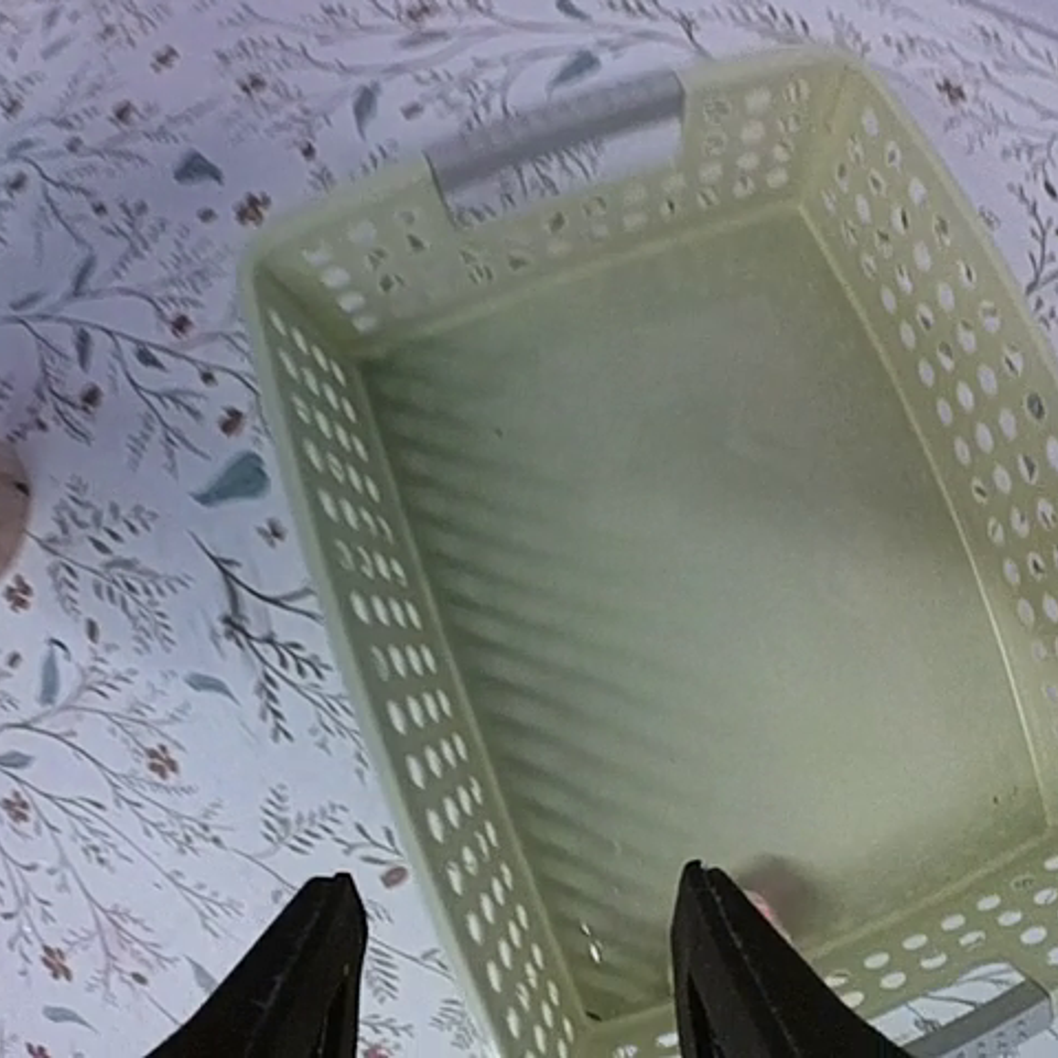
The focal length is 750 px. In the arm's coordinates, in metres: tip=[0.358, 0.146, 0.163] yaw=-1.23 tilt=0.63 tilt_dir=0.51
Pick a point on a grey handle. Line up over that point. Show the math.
Grey handle: at (472, 155)
Where the gripper would land: (568, 761)
Offset right in the picture: about -0.015 m
Offset up in the picture: about 0.175 m
Picture right, in the arm's axes = (cos(yaw), sin(yaw)) = (cos(-1.23), sin(-1.23)) = (0.334, -0.942)
Picture up, in the arm's axes = (-sin(yaw), cos(yaw)) = (0.942, 0.334)
Move = offset right * picture right + offset up * picture up = -0.015 * (0.334, -0.942) + 0.175 * (0.942, 0.334) = (0.160, 0.073) m
New position = tip + move = (0.358, 0.146) + (0.160, 0.073) = (0.518, 0.219) m
Length of the move = sqrt(0.160^2 + 0.073^2) = 0.176 m
Lined up already (within 0.02 m)? 0.176 >= 0.02, so no
